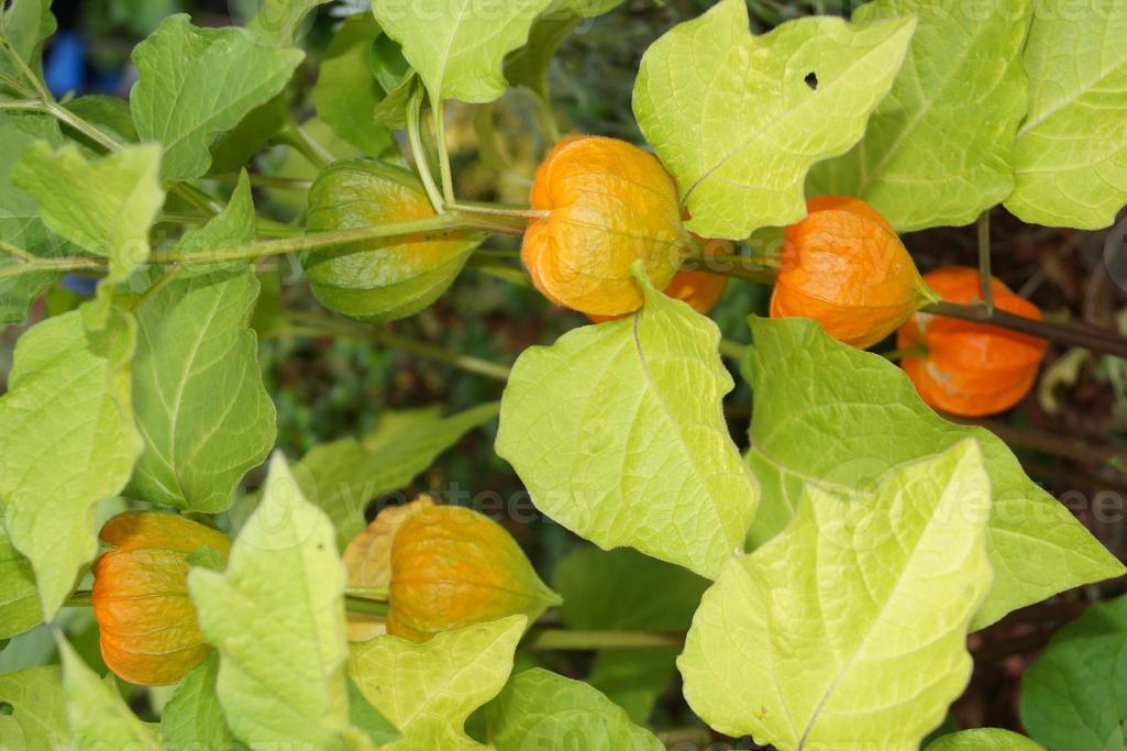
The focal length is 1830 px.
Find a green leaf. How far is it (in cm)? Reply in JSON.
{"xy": [851, 630], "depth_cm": 38.1}
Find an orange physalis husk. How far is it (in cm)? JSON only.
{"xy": [601, 225], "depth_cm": 40.9}
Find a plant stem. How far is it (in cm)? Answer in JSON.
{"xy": [1068, 335], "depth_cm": 50.3}
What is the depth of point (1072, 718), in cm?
51.0
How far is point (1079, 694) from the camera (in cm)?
50.9
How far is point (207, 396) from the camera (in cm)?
43.6
